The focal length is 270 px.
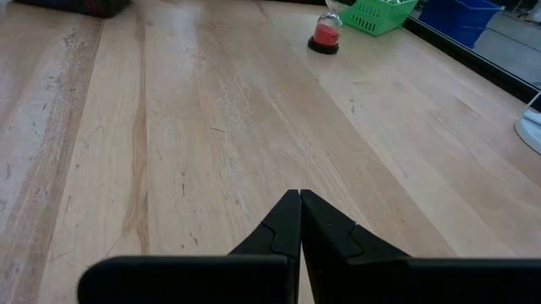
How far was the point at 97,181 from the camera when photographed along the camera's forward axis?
17.7 centimetres

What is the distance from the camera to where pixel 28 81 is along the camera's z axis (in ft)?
0.777

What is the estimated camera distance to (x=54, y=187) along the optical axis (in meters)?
0.168

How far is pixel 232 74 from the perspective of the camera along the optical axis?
0.304 metres

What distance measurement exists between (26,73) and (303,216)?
0.292 m

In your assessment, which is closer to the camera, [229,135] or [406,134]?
[229,135]

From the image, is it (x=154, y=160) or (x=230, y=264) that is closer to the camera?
(x=230, y=264)

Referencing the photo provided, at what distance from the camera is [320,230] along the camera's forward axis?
7.2 cm

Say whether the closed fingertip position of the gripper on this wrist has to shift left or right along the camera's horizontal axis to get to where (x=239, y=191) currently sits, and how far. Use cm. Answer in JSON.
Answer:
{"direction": "left", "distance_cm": 3.3}

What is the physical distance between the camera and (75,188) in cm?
17.0

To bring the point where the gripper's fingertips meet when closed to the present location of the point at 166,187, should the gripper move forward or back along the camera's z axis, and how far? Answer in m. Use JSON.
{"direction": "forward", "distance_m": 0.073}

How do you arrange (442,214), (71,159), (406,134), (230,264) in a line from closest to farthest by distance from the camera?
(230,264) < (71,159) < (442,214) < (406,134)

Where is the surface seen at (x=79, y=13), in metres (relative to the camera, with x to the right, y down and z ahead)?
(-0.248, -0.182, 0.352)

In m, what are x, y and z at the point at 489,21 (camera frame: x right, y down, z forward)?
(1.952, -1.207, 2.475)

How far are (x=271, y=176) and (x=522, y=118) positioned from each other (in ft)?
1.063

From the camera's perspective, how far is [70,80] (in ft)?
0.813

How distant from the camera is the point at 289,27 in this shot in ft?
1.470

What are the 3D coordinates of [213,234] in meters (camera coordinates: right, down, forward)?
(-0.035, 0.047, 0.164)

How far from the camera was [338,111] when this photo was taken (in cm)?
28.6

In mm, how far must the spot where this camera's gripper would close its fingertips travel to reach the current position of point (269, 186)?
90

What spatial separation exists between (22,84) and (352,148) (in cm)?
28.9

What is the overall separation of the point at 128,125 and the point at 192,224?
0.106 metres

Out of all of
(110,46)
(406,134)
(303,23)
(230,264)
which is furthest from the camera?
(303,23)

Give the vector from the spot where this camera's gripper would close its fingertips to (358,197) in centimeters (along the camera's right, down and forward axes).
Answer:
(5.4, 1.3, 9.6)

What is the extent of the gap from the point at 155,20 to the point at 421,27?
1.564ft

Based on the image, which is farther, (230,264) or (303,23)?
(303,23)

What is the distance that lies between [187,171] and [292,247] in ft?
0.486
